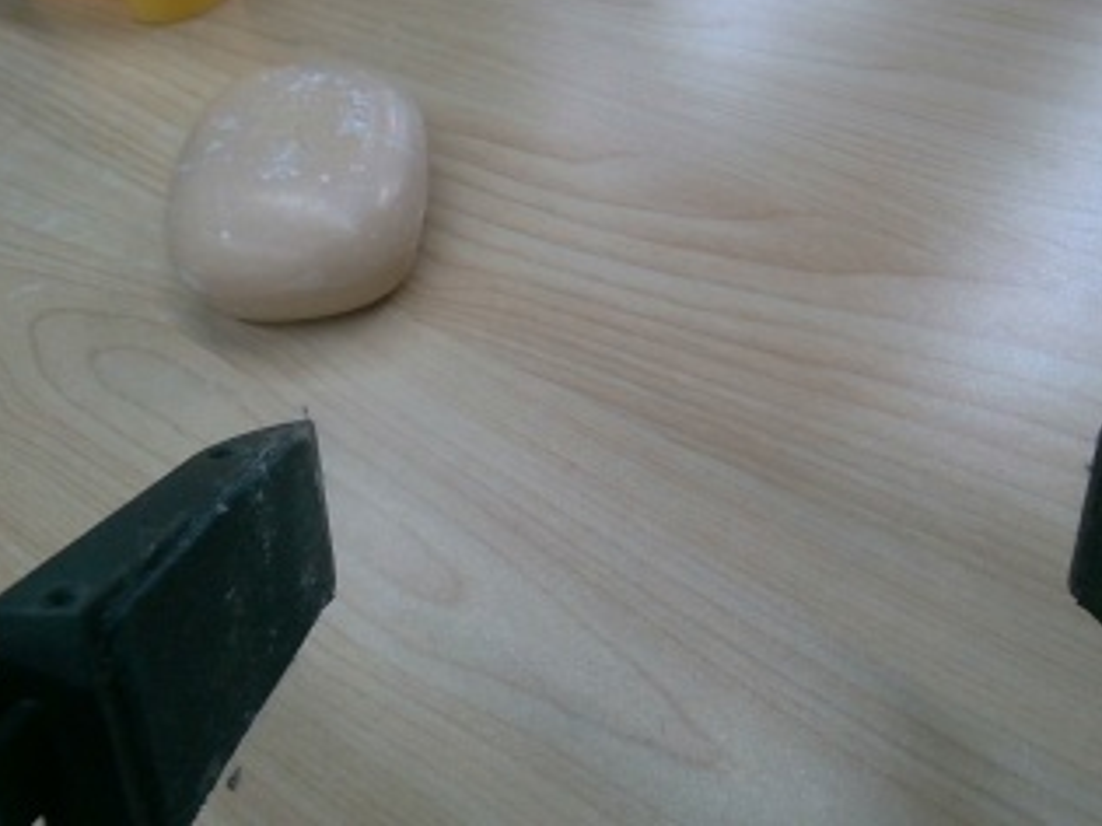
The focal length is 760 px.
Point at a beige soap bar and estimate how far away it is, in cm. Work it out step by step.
Position in the image: (299, 197)
Edge pixels: (173, 192), (425, 192)
Size in pixels = 425 − 173 = 252 px
True size ≈ 5.2 cm
Distance = focal length × true size / size in pixels = 760 × 5.2 / 252 = 15.7 cm
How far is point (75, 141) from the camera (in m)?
0.221
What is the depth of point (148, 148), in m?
0.219
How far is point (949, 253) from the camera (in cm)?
19.0
